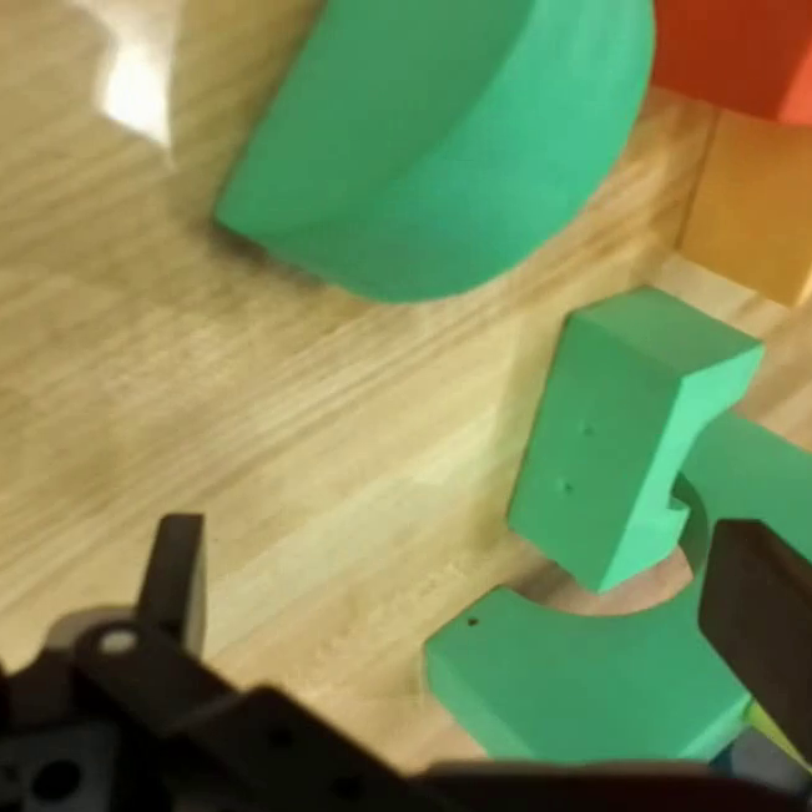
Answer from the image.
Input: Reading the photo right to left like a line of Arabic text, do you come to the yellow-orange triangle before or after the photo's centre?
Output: before
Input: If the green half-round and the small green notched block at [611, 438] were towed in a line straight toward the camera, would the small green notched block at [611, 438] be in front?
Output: no
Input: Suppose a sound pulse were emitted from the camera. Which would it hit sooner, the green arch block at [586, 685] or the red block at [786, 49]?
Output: the red block
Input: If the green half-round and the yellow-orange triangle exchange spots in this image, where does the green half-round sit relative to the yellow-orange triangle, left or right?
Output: right
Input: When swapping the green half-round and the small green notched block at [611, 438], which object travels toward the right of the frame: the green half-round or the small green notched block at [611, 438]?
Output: the green half-round
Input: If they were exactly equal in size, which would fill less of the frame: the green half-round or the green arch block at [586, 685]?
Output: the green arch block
